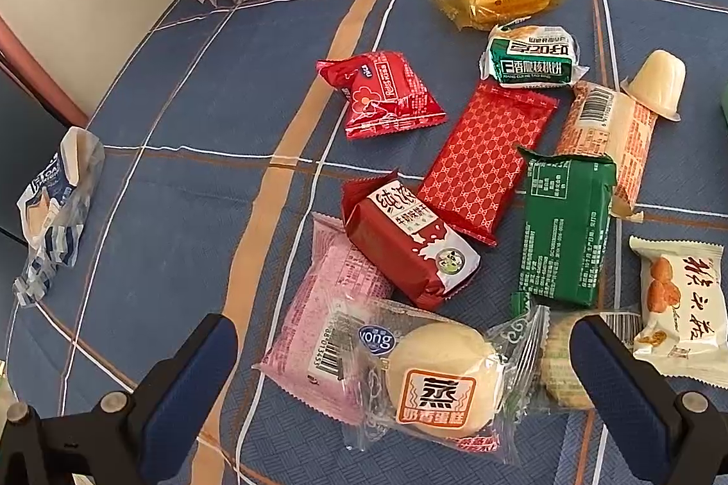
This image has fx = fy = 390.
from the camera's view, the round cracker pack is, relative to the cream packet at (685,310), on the left.
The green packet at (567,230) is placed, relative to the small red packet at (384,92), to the right in this shot.
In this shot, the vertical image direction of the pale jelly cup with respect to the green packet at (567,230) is up.
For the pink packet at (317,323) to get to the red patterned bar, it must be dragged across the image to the right.
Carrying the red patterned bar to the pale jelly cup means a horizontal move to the right in the frame.
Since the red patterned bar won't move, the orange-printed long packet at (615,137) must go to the left in the image to meet it.
